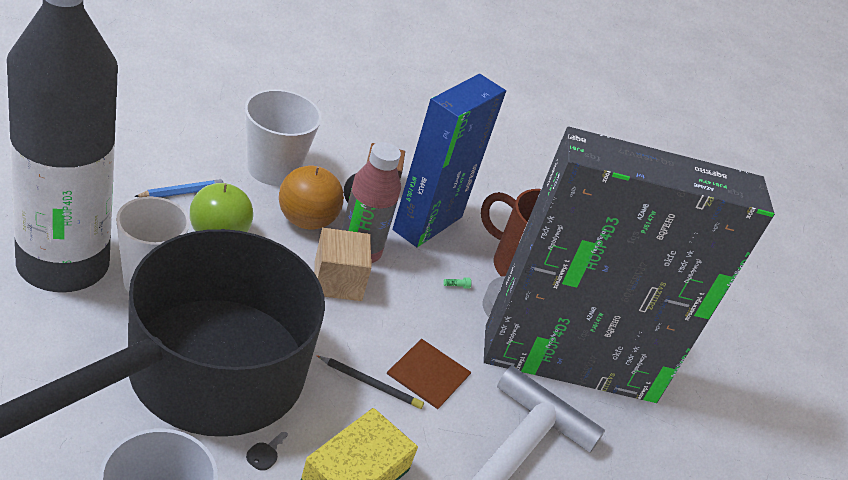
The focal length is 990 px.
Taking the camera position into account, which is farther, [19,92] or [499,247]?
[499,247]

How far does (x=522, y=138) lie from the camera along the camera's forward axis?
133.9 centimetres

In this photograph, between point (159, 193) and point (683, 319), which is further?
point (159, 193)

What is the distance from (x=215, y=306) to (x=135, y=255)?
99 mm

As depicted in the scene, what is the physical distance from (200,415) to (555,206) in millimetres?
358

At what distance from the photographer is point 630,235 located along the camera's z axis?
89.0 centimetres

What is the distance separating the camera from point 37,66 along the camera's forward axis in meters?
0.796

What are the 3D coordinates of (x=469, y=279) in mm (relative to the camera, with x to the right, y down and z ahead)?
(50, 43, 1087)

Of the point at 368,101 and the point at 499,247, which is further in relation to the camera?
the point at 368,101

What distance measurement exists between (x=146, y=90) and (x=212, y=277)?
0.362 metres

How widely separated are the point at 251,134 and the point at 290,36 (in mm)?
334

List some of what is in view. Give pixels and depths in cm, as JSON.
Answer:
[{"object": "key", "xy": [265, 453], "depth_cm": 87.0}, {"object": "hammer", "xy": [536, 425], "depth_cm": 93.8}]

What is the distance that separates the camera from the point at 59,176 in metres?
0.859

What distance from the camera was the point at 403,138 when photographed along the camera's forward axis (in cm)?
127.3

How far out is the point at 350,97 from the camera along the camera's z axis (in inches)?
51.70

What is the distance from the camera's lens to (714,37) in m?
1.712

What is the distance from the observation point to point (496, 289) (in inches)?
42.33

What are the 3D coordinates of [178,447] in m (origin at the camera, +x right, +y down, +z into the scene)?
(-0.188, 0.159, 0.759)
